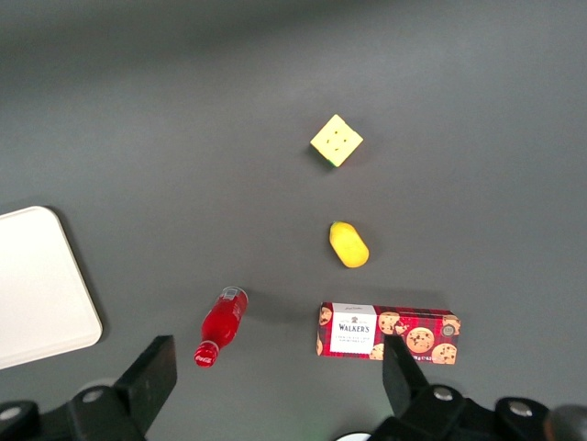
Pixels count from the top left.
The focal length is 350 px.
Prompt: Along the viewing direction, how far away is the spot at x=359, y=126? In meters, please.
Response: 0.580 meters

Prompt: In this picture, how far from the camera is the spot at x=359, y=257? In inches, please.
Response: 22.6 inches

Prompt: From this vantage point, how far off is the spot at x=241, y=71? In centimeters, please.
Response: 56.5 centimeters

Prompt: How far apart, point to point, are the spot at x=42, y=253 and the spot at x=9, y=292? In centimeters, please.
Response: 10.2 centimeters

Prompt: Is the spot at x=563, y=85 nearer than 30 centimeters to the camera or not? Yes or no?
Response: no

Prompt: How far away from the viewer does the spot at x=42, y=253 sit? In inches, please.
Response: 24.5 inches

